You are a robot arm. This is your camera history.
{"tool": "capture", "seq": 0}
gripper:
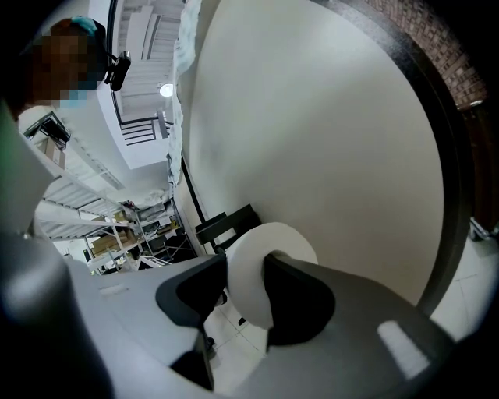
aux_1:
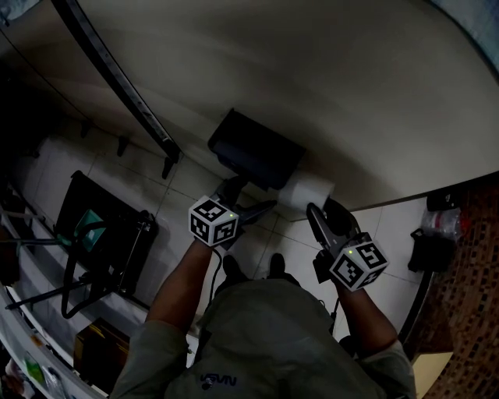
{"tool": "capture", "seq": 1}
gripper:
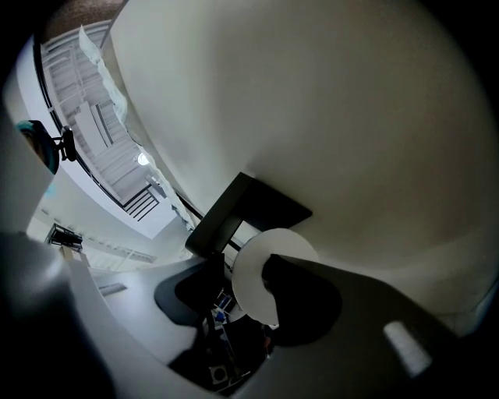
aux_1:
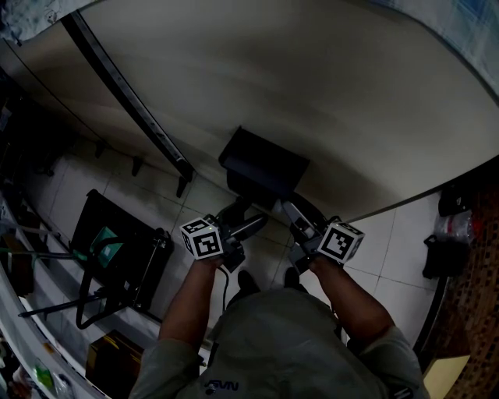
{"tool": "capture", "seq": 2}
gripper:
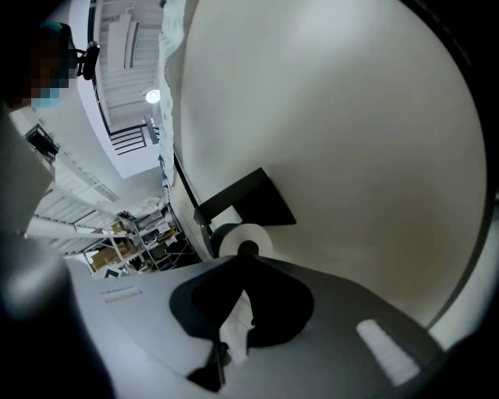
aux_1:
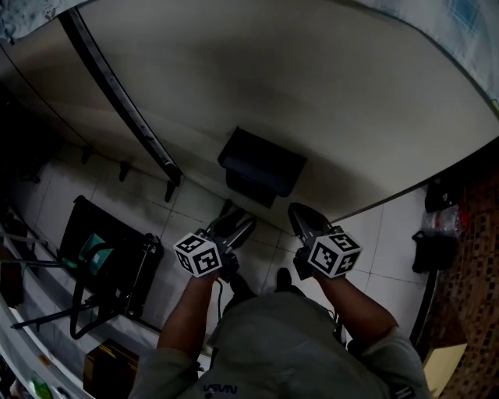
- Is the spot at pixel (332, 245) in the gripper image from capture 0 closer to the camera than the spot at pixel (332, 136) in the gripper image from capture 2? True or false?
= false
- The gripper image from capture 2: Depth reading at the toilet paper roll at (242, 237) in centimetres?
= 16.4
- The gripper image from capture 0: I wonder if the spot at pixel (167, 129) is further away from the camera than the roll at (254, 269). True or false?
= true
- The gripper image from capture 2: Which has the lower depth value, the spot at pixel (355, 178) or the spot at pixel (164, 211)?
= spot at pixel (355, 178)
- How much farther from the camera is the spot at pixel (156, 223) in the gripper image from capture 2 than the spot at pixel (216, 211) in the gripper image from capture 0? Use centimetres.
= 204.2
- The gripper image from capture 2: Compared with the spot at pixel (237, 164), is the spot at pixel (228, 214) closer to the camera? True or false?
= false
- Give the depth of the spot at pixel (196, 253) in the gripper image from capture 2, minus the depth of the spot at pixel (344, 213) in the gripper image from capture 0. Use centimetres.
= 191.9
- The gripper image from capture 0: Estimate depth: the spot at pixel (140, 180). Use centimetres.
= 222.5
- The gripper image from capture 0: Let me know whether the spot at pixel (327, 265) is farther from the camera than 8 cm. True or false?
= true
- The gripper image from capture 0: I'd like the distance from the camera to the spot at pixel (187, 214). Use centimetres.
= 124.7
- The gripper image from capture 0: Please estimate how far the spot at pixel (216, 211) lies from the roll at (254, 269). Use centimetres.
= 41.4
